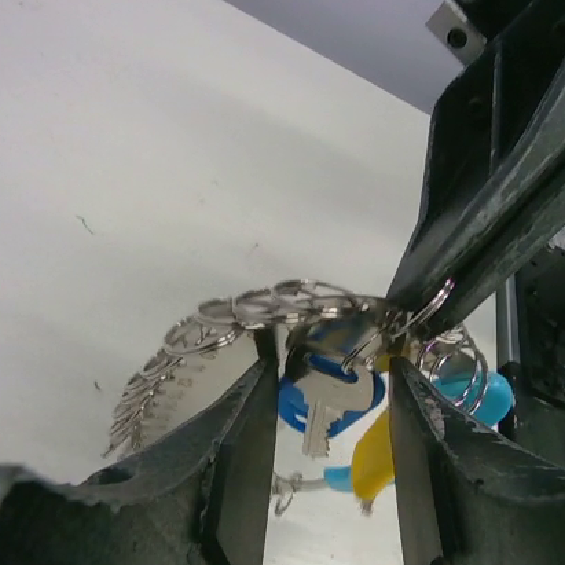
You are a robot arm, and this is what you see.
Query: Depth reading at the silver key at pixel column 329, row 396? Tell me briefly.
Result: 5.8 inches, roughly.
